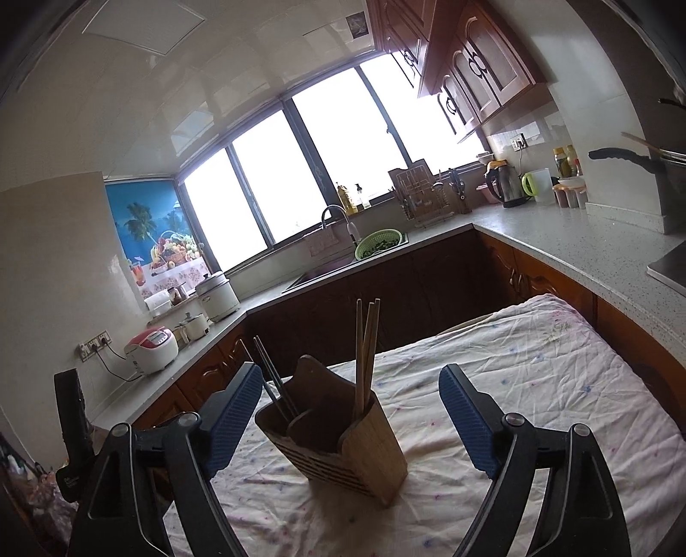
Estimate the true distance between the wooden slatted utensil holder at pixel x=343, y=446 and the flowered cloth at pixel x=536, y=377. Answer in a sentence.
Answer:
I'd say 29.4 cm.
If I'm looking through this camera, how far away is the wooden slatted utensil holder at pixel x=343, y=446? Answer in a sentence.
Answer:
Its depth is about 20.1 cm.
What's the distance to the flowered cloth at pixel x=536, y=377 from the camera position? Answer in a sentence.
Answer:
I'd estimate 29.9 cm.
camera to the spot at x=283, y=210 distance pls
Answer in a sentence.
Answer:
It's about 213.1 cm away.
